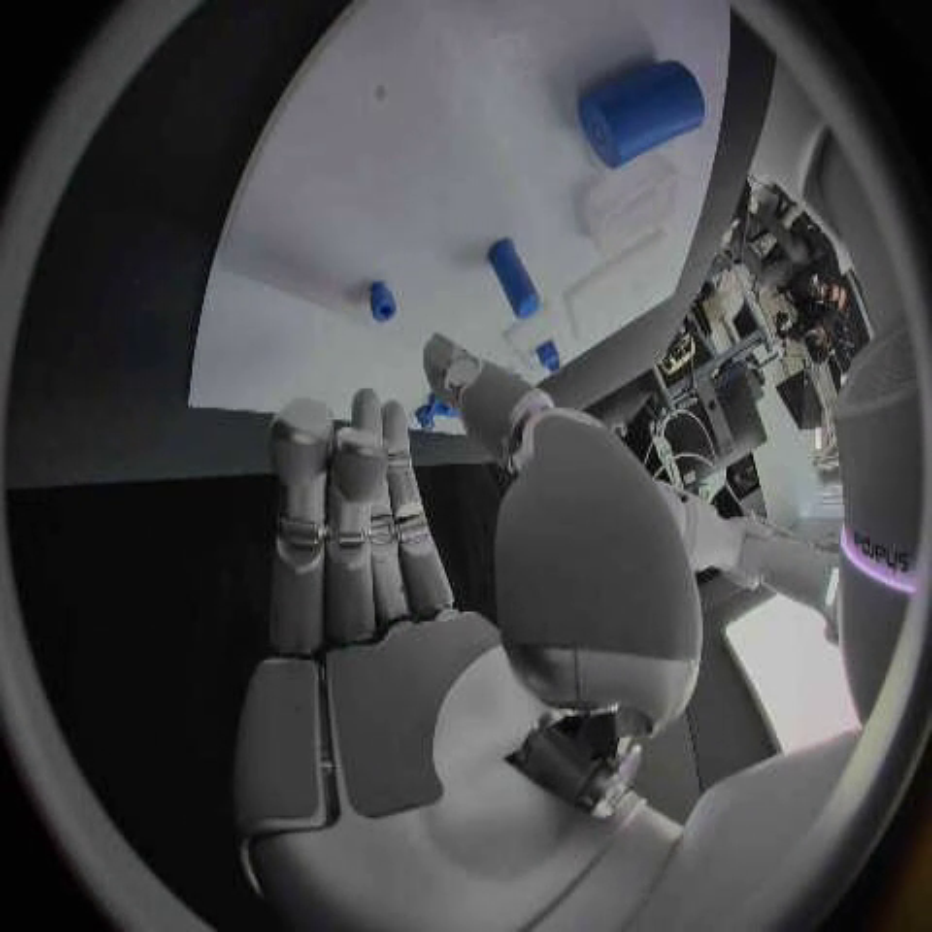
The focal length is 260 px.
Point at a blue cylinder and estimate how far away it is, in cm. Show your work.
Pixel: (515, 282)
Endpoints: (497, 243), (531, 315)
Size in pixels = √((531 - 497)² + (315 - 243)²) = 80 px
Actual size ≈ 4.1 cm
Distance from the camera = focal length × actual size / size in pixels = 260 × 4.1 / 80 = 13.3 cm
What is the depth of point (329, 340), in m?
0.152
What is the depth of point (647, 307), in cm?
28.0
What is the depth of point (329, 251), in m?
0.098
